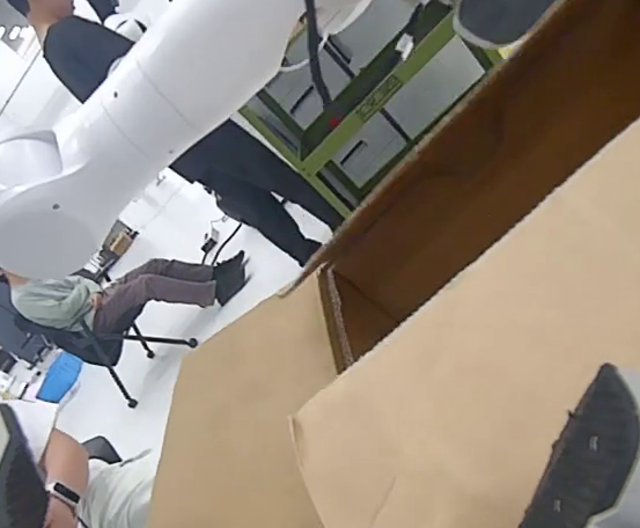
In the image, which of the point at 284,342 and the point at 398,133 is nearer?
the point at 284,342

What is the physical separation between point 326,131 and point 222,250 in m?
1.544

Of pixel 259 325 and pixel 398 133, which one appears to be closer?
pixel 259 325

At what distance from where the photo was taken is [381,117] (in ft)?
6.649

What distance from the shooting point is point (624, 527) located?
72 millimetres

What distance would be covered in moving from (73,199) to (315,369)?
0.302 metres

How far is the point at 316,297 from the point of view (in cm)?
33.3

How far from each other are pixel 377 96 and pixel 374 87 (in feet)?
0.117

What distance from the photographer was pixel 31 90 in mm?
5527

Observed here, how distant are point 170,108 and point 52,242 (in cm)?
15.9

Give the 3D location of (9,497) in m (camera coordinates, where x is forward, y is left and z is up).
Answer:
(0.086, 0.054, -0.039)

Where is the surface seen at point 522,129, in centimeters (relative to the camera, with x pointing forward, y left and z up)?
(35.8, -11.9, 8.0)

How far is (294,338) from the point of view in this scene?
1.019ft

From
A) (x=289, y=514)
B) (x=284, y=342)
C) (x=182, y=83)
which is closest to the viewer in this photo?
(x=289, y=514)

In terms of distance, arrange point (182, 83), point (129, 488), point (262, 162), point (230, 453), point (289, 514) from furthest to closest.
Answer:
point (262, 162) → point (129, 488) → point (182, 83) → point (230, 453) → point (289, 514)

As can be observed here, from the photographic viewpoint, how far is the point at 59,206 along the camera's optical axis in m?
0.469

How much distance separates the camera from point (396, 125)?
2.045 metres

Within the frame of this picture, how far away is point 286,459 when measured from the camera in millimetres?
234

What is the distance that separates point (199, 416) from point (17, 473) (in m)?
0.226

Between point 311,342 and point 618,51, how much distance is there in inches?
9.51

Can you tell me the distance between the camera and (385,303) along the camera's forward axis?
1.300 feet

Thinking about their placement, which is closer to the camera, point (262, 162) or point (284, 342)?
point (284, 342)

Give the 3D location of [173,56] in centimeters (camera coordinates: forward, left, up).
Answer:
(42.9, 10.9, 14.7)
